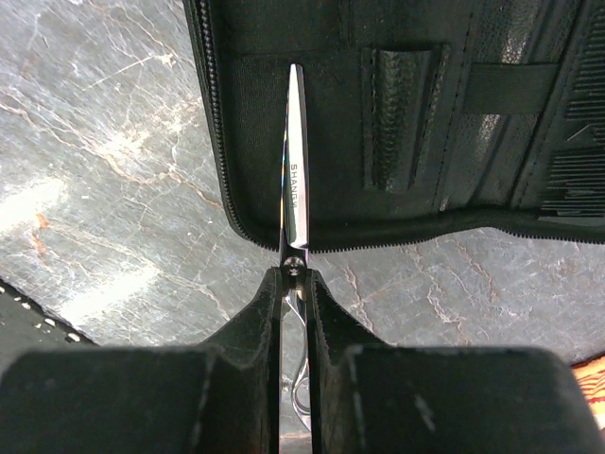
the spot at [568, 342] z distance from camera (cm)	26
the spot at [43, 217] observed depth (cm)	15
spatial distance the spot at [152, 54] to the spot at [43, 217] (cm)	8
